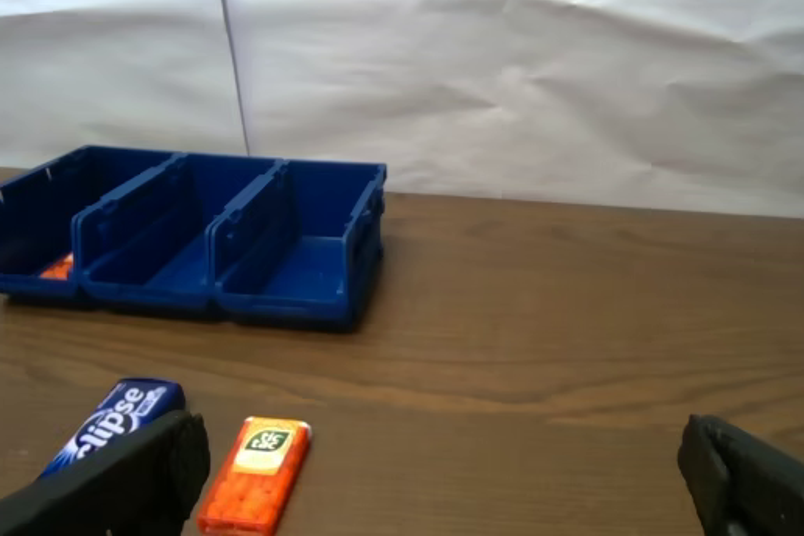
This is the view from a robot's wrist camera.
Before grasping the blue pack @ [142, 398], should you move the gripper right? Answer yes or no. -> No
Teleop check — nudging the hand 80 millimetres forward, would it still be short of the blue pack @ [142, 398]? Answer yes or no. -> Yes
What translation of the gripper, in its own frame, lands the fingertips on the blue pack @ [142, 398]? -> Left: 179 millimetres, down: 133 millimetres, forward: 142 millimetres
